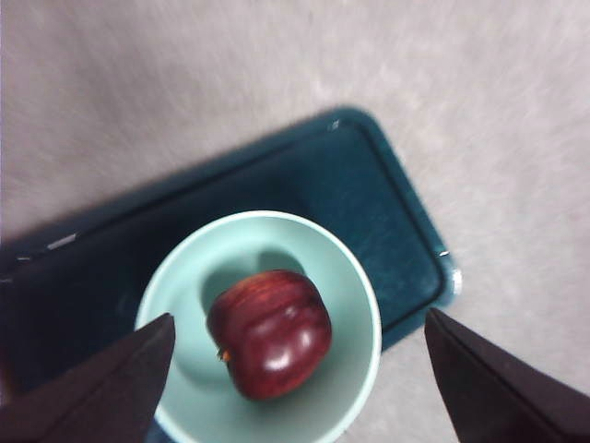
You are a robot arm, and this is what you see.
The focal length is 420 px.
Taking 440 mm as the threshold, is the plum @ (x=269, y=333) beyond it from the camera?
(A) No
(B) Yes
(A)
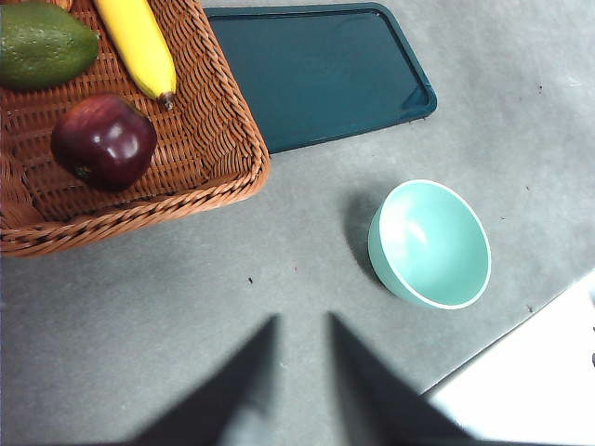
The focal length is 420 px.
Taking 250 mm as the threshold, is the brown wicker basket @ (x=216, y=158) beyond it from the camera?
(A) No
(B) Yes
(B)
